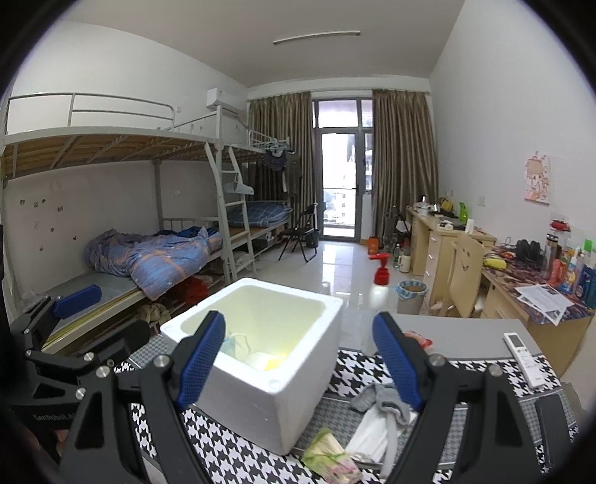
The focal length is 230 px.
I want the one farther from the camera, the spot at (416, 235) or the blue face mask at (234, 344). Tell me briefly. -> The spot at (416, 235) is further.
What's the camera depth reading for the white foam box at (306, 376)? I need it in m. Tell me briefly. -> Close to 0.21 m.
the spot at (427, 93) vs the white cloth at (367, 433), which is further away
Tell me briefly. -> It's the spot at (427, 93).
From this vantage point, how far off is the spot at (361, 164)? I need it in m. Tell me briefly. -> It's roughly 3.62 m from the lens.
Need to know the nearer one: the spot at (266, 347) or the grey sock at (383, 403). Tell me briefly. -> The grey sock at (383, 403) is the nearer one.
